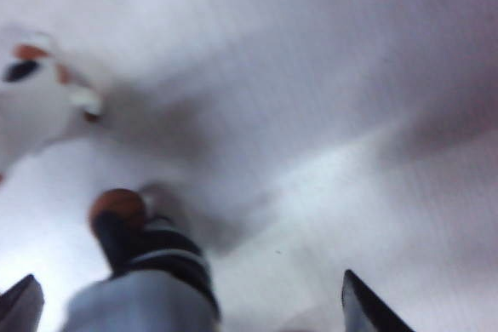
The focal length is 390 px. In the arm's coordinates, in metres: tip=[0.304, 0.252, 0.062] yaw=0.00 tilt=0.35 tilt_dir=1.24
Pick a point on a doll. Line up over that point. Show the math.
Doll: pixel (153, 282)
Where the gripper would land: (194, 277)
Offset right in the image ≈ -0.008 m
Offset up in the image ≈ 0.011 m
Image right, in the arm's axes = (cos(yaw), sin(yaw)) = (cos(0.00), sin(0.00)) = (1.000, 0.000)
Image up, in the arm's axes = (-sin(yaw), cos(yaw)) = (0.000, 1.000)
Move = offset right · image right + offset up · image up = -0.008 · (1.000, 0.000) + 0.011 · (0.000, 1.000) = (-0.008, 0.011) m
New position = tip + move = (0.304, 0.252) + (-0.008, 0.011) = (0.296, 0.263) m
Length of the move = √((-0.008)² + 0.011²) = 0.014 m
Lined up before moving (within 0.02 m)? 0.014 < 0.02, so yes
